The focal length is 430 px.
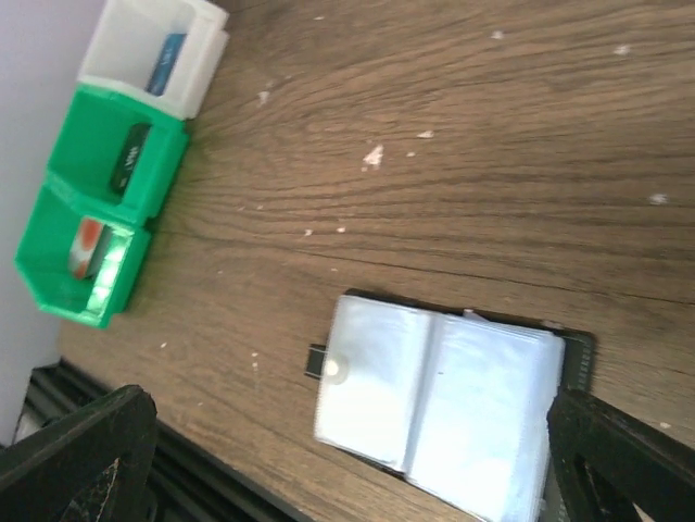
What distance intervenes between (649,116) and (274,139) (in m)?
0.284

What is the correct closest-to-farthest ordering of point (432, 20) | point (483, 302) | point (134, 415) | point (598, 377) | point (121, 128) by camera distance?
point (134, 415) → point (598, 377) → point (483, 302) → point (432, 20) → point (121, 128)

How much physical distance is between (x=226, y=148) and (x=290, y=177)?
0.110 metres

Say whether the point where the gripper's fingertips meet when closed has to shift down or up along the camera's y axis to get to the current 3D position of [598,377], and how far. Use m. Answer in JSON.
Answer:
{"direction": "down", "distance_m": 0.022}

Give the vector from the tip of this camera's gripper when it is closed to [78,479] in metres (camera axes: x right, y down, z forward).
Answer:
(-0.046, 0.002, -0.025)

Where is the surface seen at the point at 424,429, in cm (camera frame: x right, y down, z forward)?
(4.4, 9.4, 23.6)

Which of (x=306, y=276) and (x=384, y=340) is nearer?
(x=384, y=340)

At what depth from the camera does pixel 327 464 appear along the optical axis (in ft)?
0.935

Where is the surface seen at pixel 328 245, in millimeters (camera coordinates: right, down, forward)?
(-13, -12, 323)

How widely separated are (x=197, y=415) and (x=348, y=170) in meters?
0.254

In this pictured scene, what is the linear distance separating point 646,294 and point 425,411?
0.126 metres

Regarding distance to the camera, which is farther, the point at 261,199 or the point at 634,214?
the point at 261,199

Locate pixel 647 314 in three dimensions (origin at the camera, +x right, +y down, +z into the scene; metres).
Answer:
(0.140, 0.025, 0.195)

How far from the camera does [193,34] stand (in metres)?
0.435

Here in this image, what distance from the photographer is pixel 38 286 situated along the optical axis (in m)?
0.471

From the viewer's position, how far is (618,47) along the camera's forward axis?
0.225 metres

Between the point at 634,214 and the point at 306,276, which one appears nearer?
the point at 634,214

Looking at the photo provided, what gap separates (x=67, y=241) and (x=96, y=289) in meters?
0.156

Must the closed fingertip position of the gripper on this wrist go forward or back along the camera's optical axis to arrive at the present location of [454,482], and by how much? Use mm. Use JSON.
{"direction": "forward", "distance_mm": 126}

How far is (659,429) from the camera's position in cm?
18.4

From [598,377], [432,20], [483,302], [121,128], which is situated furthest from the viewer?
[121,128]

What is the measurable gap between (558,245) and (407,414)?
0.127 m

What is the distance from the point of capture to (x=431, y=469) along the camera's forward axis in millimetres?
229

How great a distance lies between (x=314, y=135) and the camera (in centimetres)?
35.6

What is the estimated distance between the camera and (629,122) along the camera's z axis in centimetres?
21.5

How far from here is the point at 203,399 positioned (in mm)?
376

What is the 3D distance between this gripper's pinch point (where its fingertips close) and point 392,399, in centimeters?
16.9
